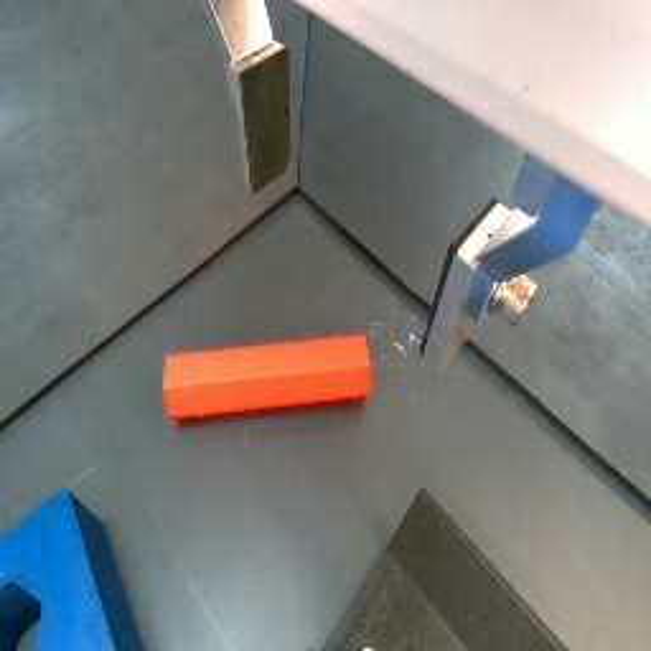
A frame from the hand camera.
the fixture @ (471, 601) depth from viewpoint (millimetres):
233
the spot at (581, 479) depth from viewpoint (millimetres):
290
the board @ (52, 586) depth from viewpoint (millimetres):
209
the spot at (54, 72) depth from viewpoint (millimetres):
308
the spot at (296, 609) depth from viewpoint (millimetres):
250
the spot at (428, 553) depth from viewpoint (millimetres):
246
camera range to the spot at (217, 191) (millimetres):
382
